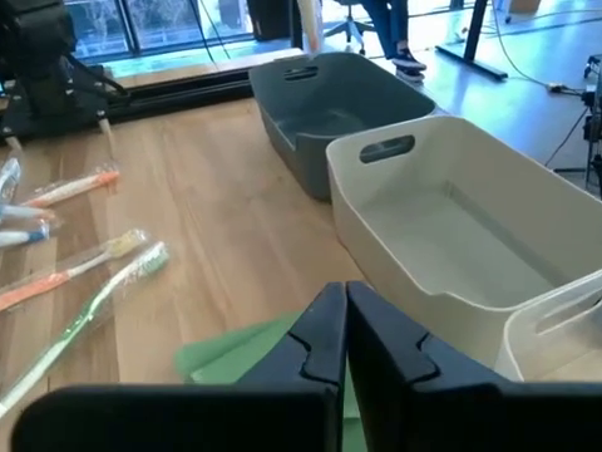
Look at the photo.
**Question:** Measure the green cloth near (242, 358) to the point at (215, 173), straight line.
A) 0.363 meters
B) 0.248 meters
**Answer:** B)

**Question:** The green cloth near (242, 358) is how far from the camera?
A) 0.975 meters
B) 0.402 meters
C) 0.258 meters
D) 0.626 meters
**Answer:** C)

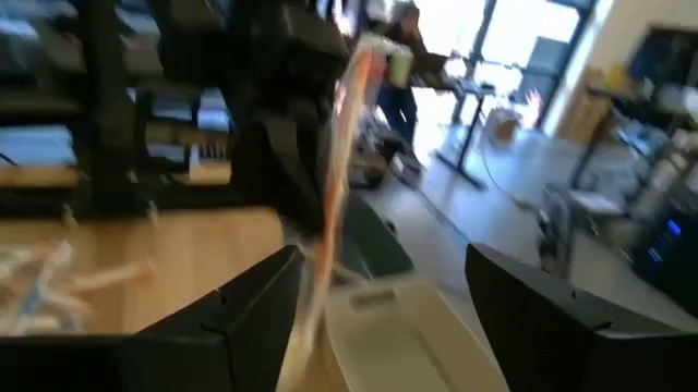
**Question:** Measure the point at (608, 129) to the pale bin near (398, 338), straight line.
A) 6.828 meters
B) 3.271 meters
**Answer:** B)

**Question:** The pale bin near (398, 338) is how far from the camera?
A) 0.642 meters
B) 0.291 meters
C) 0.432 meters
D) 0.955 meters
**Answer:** C)

